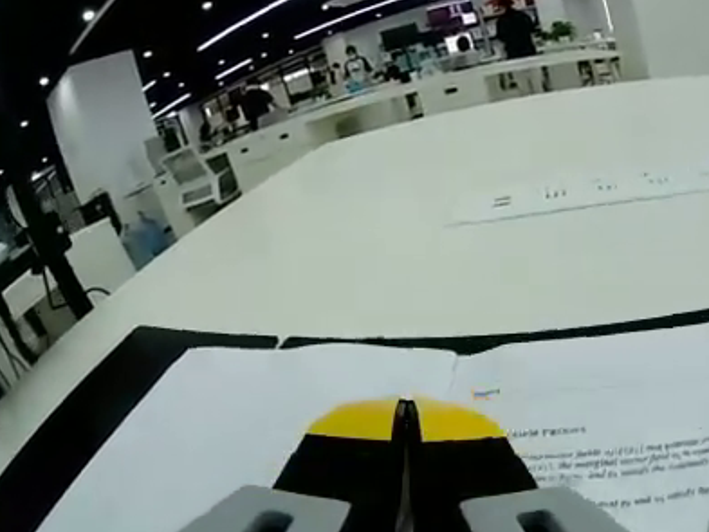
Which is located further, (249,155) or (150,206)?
(150,206)

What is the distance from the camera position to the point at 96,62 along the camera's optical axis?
3.341 meters

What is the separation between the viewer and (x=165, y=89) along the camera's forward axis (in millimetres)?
5058

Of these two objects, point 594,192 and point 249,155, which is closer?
point 594,192

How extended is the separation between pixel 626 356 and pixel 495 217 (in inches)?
6.57

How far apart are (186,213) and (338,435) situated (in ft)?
11.013

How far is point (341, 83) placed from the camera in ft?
17.387

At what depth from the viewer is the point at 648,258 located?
0.154 meters

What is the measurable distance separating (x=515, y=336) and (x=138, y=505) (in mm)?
187

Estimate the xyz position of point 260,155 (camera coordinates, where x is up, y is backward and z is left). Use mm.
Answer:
(740, -2487, 655)

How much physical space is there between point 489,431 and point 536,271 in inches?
5.01

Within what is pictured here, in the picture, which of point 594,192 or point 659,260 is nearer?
point 659,260

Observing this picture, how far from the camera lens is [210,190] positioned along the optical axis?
9.471ft

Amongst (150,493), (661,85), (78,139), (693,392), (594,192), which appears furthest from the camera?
(78,139)

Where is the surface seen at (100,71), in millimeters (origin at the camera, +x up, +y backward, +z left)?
(2219, -3399, 3163)

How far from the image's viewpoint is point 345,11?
5023 millimetres

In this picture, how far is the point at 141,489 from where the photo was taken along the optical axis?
5.31 inches

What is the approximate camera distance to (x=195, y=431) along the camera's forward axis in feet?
0.533

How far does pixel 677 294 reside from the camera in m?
0.125

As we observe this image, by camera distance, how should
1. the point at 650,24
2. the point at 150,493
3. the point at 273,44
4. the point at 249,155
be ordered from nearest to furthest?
the point at 150,493 → the point at 650,24 → the point at 249,155 → the point at 273,44

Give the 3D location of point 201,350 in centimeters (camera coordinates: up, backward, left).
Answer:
(-5.7, -23.6, 10.2)

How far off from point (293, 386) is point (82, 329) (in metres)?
0.364

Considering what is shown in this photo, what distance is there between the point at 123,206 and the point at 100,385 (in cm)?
438.9
